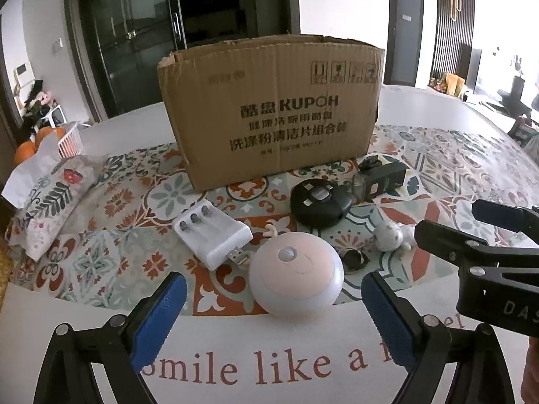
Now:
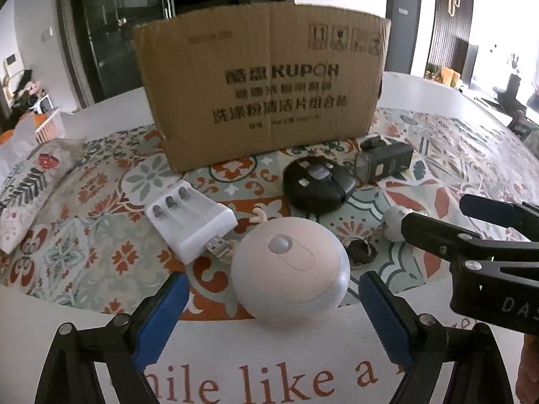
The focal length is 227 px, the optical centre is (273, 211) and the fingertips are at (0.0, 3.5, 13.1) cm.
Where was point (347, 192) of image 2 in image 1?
[345, 210]
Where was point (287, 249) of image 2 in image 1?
[293, 258]
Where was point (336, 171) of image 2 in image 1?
[335, 192]
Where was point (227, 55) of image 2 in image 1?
[241, 92]
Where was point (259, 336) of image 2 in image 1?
[271, 327]
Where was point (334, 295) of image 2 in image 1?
[329, 294]
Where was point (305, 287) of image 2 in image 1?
[306, 288]
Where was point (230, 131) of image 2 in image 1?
[244, 156]
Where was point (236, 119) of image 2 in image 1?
[250, 147]
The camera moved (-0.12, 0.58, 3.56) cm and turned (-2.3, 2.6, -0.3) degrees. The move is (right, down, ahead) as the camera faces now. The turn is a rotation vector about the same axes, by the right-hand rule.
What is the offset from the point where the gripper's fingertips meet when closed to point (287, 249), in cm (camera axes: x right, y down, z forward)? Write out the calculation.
Match in image 1: (293, 258)
Lens distortion: small
With the camera's turn undone = (293, 258) rotated by (2.3, -2.6, 0.3) degrees = (282, 249)
Shift in x = 282 - 287 = -5 px, too small to triangulate
Depth: about 12.3 cm
Right of the camera = (x - centre x) * depth / focal length = (287 - 273) * 12.3 / 227 = 0.8 cm
Down from the camera = (y - centre y) * depth / focal length = (249 - 211) * 12.3 / 227 = 2.1 cm
Offset = (right, down, depth) - fingertips = (0.8, 2.1, 12.3) - (0.0, 3.5, 13.1) = (0.8, -1.4, -0.8) cm
Would the fingertips close on that exact spot? maybe
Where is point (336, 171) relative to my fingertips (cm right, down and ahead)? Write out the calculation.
Match in image 1: (335, 192)
Lens distortion: small
With the camera's turn undone = (335, 192) rotated by (2.3, -2.6, 0.3) degrees = (324, 183)
Shift in x = 324 - 336 = -12 px
Pixels from centre = 324 - 273 = 51 px
Depth = (focal length * move right - pixels from centre * move ahead) / shift = (227 * (-0.12) - 51 * 3.56) / (-12) = (-27.24 - 181.56) / (-12) = -208.8 / (-12) = 17.4 cm
Right of the camera: about 5.0 cm
Down from the camera: about -3.2 cm
Offset = (right, down, depth) - fingertips = (5.0, -3.2, 17.4) - (0.0, 3.5, 13.1) = (5.0, -6.7, 4.3) cm
Would the fingertips close on that exact spot? no
